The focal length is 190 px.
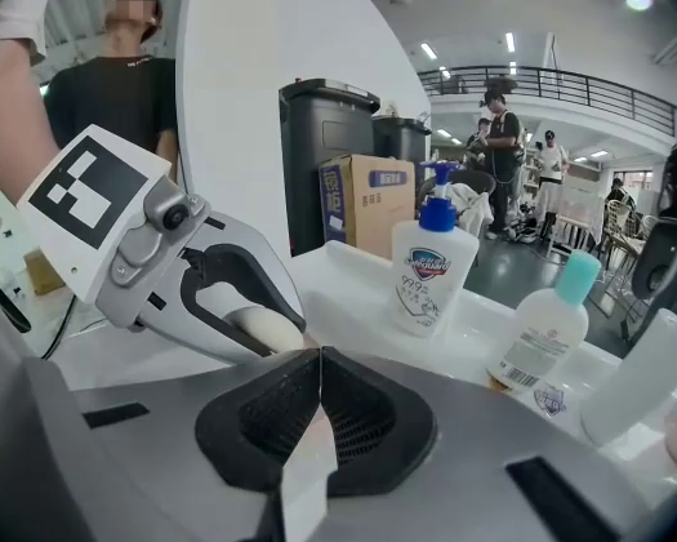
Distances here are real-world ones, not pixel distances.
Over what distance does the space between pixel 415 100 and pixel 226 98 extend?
3368 mm

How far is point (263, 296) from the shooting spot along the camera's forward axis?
5.98 inches

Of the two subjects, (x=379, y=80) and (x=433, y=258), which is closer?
(x=433, y=258)

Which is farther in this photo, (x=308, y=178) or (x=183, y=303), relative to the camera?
(x=308, y=178)

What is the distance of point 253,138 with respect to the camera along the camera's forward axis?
389 millimetres

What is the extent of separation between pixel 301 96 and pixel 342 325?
86.9cm

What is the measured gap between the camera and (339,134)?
76.5 cm

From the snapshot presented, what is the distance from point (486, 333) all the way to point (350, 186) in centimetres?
60.6

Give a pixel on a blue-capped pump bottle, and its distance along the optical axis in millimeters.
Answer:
(432, 265), 164 millimeters

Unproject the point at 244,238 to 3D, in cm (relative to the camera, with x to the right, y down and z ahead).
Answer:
(-7.2, -2.4, 13.7)

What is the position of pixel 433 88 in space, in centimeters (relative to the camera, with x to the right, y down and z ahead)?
(265.8, -465.3, 362.6)

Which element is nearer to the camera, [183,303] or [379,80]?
[183,303]

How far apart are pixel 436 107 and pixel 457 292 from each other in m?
6.023

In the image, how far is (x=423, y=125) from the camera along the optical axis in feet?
3.927

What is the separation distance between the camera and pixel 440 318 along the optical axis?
186mm

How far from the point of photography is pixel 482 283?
3.978ft

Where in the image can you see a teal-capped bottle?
(544, 337)

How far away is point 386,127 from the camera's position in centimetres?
115.8

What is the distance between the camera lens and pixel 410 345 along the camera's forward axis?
0.203m
